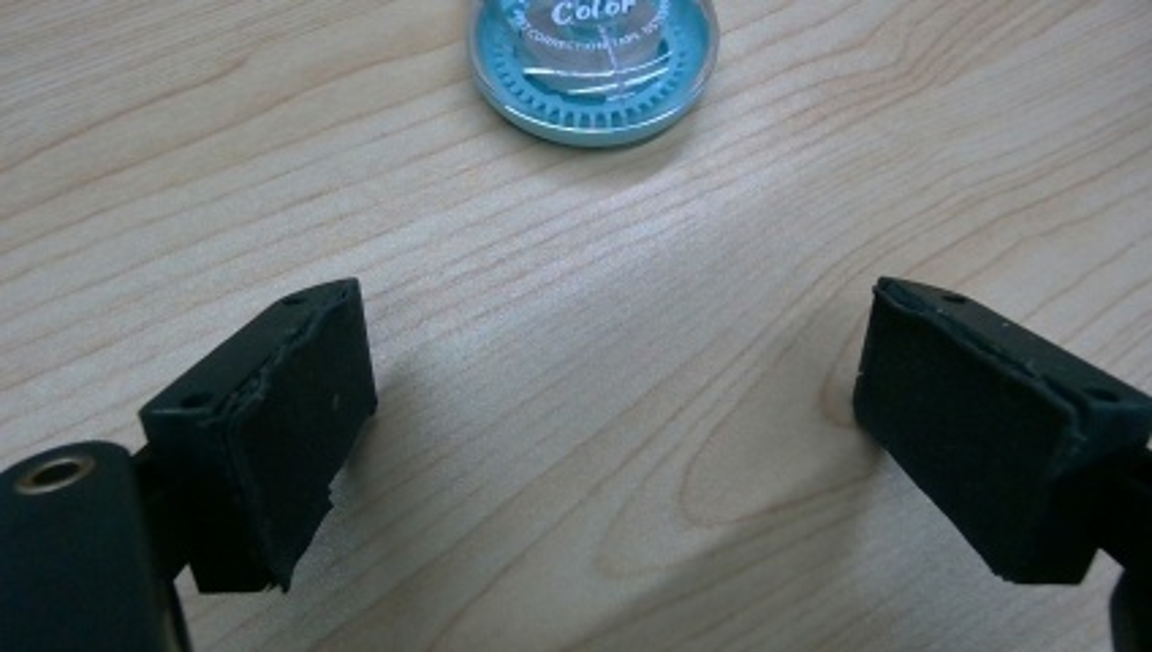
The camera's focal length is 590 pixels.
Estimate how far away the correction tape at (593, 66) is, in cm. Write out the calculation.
True size ≈ 4.9 cm
Edge pixels: (476, 73), (710, 73)
Size in pixels = 710 − 476 = 234 px
Depth = focal length × true size ÷ size in pixels = 590 × 4.9 ÷ 234 = 12.4 cm
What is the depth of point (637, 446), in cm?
9.9
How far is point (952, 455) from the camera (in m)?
0.073
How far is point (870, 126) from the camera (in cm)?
12.8
